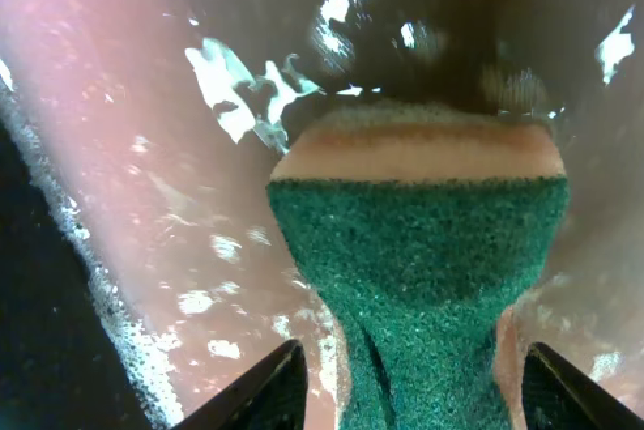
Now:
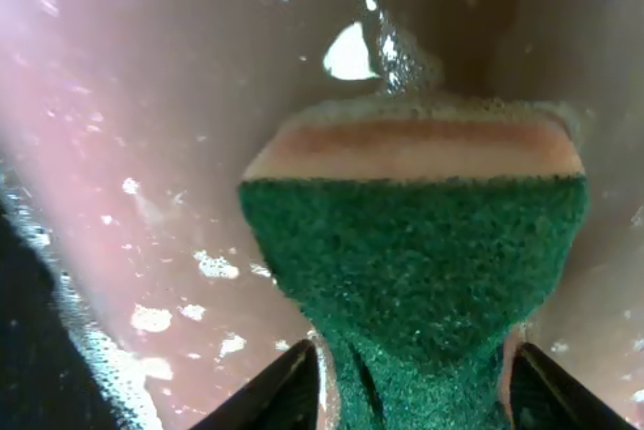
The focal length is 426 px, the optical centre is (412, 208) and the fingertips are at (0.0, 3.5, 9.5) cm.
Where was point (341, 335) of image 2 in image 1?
[354, 317]
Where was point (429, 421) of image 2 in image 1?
[431, 396]
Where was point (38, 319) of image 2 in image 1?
[74, 306]
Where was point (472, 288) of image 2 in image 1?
[469, 275]
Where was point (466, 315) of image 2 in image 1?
[464, 299]
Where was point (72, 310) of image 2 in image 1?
[104, 298]
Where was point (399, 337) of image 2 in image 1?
[405, 319]
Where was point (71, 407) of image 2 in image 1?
[101, 390]
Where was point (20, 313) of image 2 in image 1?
[59, 300]
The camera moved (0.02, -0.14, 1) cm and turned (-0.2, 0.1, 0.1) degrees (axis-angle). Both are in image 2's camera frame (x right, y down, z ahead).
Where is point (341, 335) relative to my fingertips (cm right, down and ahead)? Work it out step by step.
In image 1: (354, 317)
Lens distortion: small
Corrected for the turn = (354, 317) rotated by (0.2, -0.1, -0.1) degrees = (353, 316)
Parallax in y = 316 - 335 = -19 px
Pixels from centre = 316 - 208 = 108 px
Depth = (focal length * move down - pixels from centre * move ahead) / parallax = (426 * (-0.14) - 108 * 1) / (-19) = (-59.64 - 108) / (-19) = -167.64 / (-19) = 8.8 cm
Right of the camera = (x - centre x) * depth / focal length = (341 - 412) * 8.8 / 426 = -1.5 cm
Down from the camera = (y - centre y) * depth / focal length = (335 - 208) * 8.8 / 426 = 2.6 cm
From the fingertips = (right, down, depth) - fingertips = (-1.5, 2.6, 8.8) - (0.0, 3.5, 9.5) = (-1.5, -0.9, -0.7) cm
Is that point where the fingertips would close? maybe
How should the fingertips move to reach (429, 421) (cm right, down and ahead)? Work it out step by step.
In image 1: (431, 396)
Lens distortion: small
Corrected for the turn = (431, 396) rotated by (0.2, -0.1, -0.1) degrees = (431, 394)
Parallax in y = 394 - 421 = -27 px
Pixels from centre = 394 - 208 = 186 px
Depth = (focal length * move down - pixels from centre * move ahead) / parallax = (426 * (-0.14) - 186 * 1) / (-27) = (-59.64 - 186) / (-27) = -245.64 / (-27) = 9.1 cm
Right of the camera = (x - centre x) * depth / focal length = (429 - 412) * 9.1 / 426 = 0.4 cm
Down from the camera = (y - centre y) * depth / focal length = (421 - 208) * 9.1 / 426 = 4.5 cm
From the fingertips = (right, down, depth) - fingertips = (0.4, 4.5, 9.1) - (0.0, 3.5, 9.5) = (0.4, 1.0, -0.4) cm
Is that point where the fingertips would close? yes
